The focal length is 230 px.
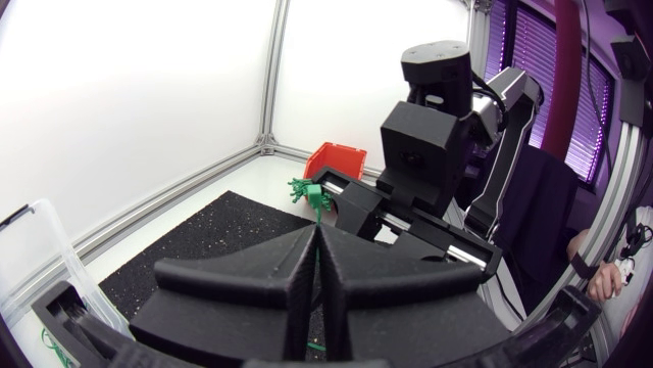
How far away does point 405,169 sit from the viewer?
0.143 metres

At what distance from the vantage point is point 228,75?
64.3 centimetres

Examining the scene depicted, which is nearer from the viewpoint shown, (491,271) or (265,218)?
(491,271)

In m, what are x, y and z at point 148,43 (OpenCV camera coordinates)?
(-0.363, -0.265, 0.346)

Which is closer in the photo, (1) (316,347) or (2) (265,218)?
(1) (316,347)

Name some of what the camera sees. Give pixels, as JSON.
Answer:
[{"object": "red box", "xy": [337, 162]}]

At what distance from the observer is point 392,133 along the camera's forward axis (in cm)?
12.6

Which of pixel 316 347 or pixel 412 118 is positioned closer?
pixel 412 118

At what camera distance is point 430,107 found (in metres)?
0.132

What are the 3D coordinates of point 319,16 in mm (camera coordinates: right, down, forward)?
(10, -559, 733)

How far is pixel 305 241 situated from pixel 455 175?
13.1cm

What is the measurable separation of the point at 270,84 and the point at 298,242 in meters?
0.866

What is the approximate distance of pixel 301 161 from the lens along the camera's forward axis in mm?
905

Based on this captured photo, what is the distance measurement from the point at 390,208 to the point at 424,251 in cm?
4.2

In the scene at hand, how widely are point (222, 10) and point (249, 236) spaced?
23.94 inches

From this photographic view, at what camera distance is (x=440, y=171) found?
0.120 m

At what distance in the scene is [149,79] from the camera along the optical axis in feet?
1.270

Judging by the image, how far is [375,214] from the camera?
0.154 meters
